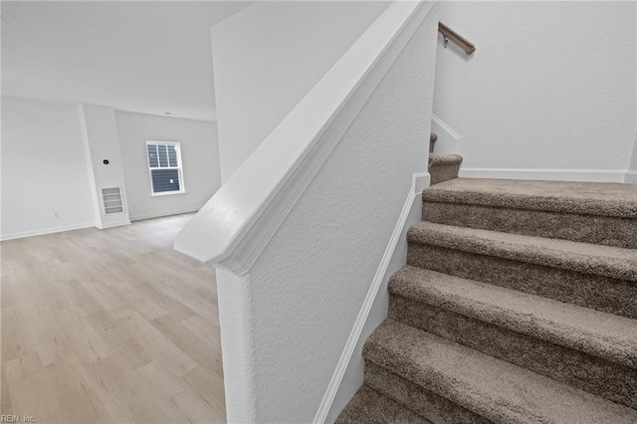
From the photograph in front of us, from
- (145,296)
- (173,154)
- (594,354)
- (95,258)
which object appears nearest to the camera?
(594,354)

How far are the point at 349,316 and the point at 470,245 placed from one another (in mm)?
553

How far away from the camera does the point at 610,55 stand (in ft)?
5.17

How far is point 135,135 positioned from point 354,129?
6.58 metres

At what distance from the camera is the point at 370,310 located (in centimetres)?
101

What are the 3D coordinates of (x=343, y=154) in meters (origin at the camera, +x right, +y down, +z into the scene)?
(0.08, -0.17, 0.81)

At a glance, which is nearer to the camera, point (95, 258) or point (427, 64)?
point (427, 64)

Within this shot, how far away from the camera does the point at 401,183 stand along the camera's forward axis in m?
1.16

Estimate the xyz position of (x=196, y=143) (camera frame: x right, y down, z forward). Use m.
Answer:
(-3.14, -1.76, 6.93)

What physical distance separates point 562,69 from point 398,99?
1.46 m

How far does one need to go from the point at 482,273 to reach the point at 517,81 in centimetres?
156

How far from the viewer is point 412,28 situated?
3.45ft

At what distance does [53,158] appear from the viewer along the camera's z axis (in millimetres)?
4809

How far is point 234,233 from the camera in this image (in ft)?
1.66

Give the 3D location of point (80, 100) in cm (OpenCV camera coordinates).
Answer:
(-399, -187, 450)

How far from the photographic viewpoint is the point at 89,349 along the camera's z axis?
1.82 meters

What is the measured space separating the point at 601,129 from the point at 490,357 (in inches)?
67.0

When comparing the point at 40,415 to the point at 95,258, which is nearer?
the point at 40,415

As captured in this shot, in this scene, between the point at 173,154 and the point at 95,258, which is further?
the point at 173,154

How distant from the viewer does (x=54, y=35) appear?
226cm

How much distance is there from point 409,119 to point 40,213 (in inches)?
253

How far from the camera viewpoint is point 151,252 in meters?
3.85

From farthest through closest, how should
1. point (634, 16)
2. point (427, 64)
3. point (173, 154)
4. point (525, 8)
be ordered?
point (173, 154)
point (525, 8)
point (634, 16)
point (427, 64)
